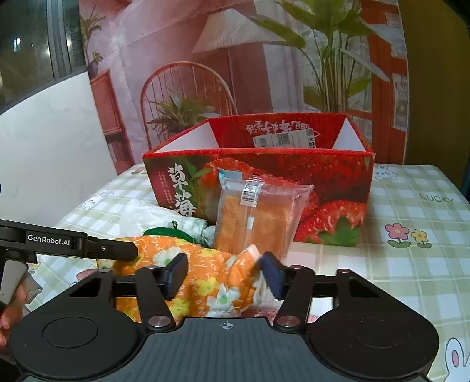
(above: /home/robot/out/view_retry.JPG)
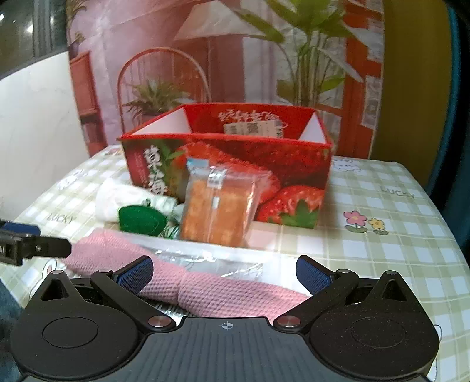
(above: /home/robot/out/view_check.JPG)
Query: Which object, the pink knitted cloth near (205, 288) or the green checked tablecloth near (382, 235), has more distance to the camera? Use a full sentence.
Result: Of the pink knitted cloth near (205, 288) and the green checked tablecloth near (382, 235), the more distant from the viewpoint is the green checked tablecloth.
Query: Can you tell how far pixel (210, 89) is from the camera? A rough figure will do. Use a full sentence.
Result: Along the camera's viewing axis, pixel (210, 89) is 62 cm out.
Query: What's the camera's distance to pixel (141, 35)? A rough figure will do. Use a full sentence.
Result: The camera's distance to pixel (141, 35) comes out to 56 cm.
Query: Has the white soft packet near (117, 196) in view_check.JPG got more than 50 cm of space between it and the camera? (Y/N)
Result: N
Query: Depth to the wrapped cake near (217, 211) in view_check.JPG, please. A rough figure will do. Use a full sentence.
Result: The camera is separated from the wrapped cake near (217, 211) in view_check.JPG by 26 cm.
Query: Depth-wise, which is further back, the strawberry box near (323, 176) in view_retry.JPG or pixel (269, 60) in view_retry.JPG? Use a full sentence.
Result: Of the strawberry box near (323, 176) in view_retry.JPG and pixel (269, 60) in view_retry.JPG, the camera is farther from pixel (269, 60) in view_retry.JPG.
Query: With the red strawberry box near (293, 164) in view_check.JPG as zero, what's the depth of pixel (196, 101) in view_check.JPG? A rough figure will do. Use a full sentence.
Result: Behind the red strawberry box near (293, 164) in view_check.JPG, at a greater camera distance, sits pixel (196, 101) in view_check.JPG, by 41 cm.
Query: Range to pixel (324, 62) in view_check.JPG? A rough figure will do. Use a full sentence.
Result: From where the picture was taken, pixel (324, 62) in view_check.JPG is about 45 cm away.
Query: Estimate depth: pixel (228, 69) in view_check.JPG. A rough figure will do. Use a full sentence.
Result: Pixel (228, 69) in view_check.JPG has a depth from the camera of 56 cm.
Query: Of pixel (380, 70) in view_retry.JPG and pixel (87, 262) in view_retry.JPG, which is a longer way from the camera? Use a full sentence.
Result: Comparing pixel (380, 70) in view_retry.JPG with pixel (87, 262) in view_retry.JPG, the object at greater depth is pixel (380, 70) in view_retry.JPG.
